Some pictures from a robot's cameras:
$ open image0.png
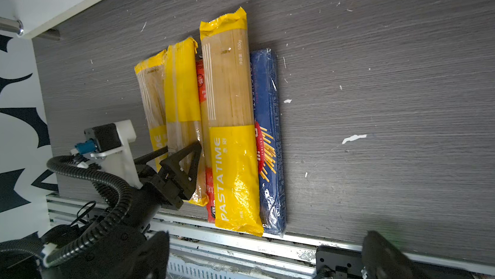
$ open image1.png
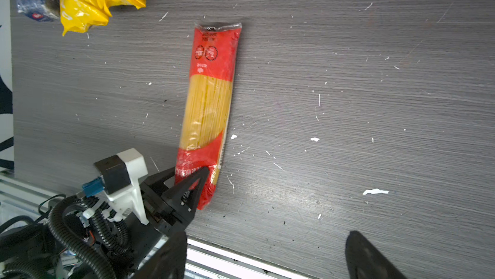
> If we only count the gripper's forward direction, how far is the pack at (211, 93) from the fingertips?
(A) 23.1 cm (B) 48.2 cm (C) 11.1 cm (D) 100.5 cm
(A) 23.1 cm
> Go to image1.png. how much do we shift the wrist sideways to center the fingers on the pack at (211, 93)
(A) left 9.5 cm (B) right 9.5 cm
(A) left 9.5 cm
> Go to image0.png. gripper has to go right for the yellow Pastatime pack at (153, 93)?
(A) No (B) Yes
(A) No
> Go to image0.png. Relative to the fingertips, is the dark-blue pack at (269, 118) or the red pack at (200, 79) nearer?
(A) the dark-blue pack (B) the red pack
(A) the dark-blue pack
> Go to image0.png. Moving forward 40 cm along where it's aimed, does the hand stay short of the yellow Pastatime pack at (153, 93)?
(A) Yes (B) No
(B) No
